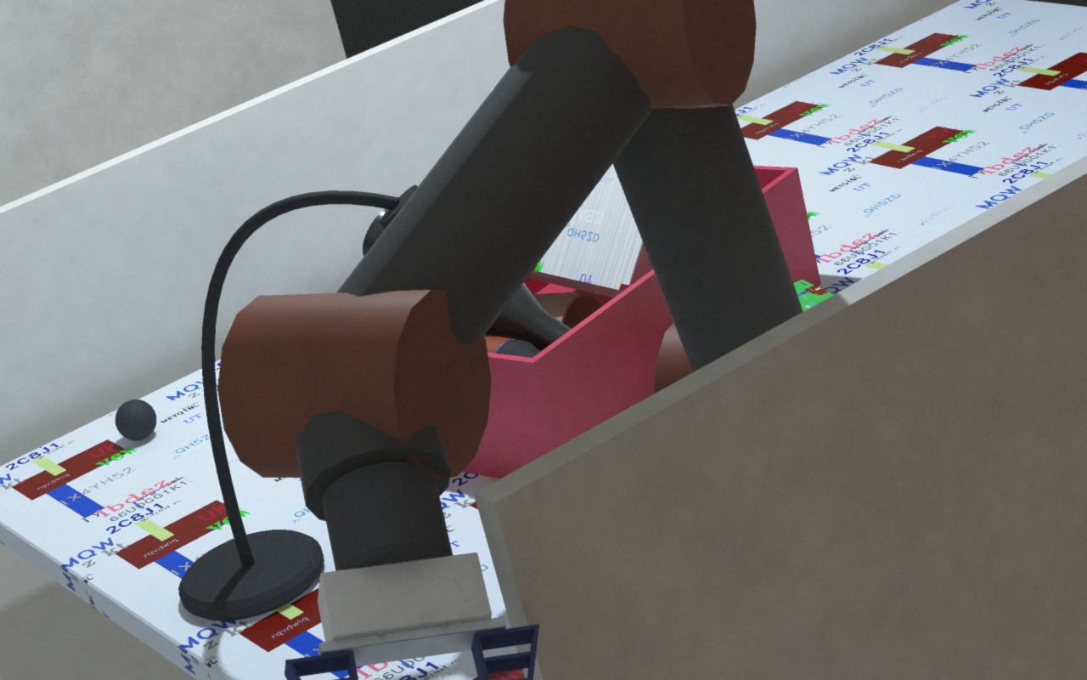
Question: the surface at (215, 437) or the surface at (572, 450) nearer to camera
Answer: The surface at (572, 450) is in front.

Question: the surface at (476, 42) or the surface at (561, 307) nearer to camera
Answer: The surface at (561, 307) is in front.

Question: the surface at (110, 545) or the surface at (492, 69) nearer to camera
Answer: The surface at (110, 545) is in front.

